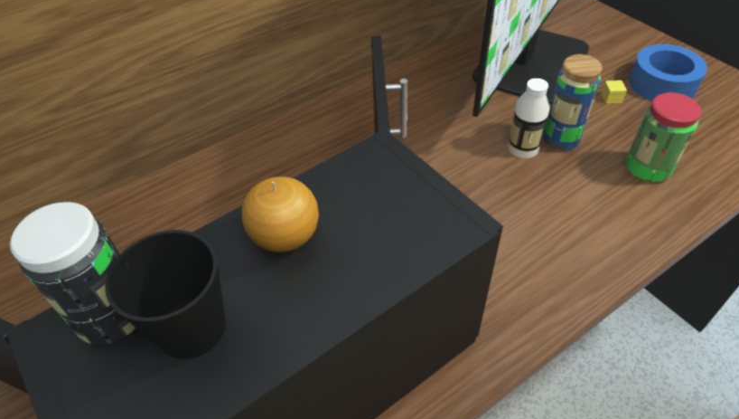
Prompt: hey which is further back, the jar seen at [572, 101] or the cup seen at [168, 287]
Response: jar

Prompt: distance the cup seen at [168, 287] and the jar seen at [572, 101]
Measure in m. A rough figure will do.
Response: 0.65

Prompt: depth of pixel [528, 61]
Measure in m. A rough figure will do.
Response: 1.09

